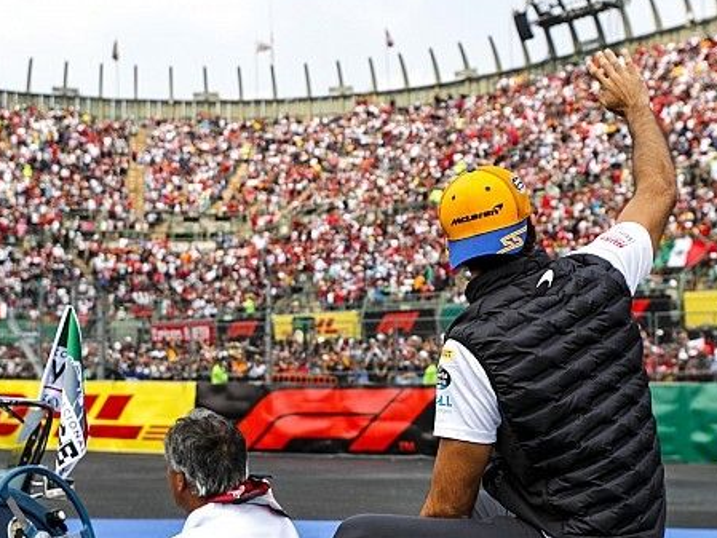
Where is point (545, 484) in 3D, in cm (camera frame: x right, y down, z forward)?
(46, 53, 270)

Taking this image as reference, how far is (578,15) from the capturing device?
41206mm

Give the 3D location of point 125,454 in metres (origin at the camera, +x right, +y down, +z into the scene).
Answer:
(-3.76, 2.99, 17.61)

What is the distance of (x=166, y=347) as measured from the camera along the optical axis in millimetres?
19969

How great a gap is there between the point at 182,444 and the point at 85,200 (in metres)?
38.4

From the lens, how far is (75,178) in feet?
137

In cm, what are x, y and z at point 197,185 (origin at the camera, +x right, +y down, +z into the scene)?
(-615, -315, 4218)

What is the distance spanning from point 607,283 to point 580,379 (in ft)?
0.94

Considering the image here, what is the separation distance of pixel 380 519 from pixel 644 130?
1722mm

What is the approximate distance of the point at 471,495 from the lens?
2770mm

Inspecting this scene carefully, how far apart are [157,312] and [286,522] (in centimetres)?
1732

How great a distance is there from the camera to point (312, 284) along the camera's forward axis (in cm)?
2791

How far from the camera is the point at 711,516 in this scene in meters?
10.6

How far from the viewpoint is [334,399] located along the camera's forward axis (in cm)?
1755

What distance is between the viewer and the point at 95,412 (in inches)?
720

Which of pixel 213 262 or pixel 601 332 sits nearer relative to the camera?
pixel 601 332

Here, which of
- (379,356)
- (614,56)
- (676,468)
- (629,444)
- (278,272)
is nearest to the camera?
(629,444)

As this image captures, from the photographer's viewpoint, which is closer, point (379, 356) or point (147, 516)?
point (147, 516)

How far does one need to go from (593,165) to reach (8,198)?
20436 millimetres

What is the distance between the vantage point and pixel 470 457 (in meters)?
2.73

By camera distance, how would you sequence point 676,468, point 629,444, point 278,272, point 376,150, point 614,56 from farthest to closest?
point 376,150 → point 278,272 → point 676,468 → point 614,56 → point 629,444

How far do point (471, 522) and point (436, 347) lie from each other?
51.3 feet

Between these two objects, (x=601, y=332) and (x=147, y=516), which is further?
(x=147, y=516)
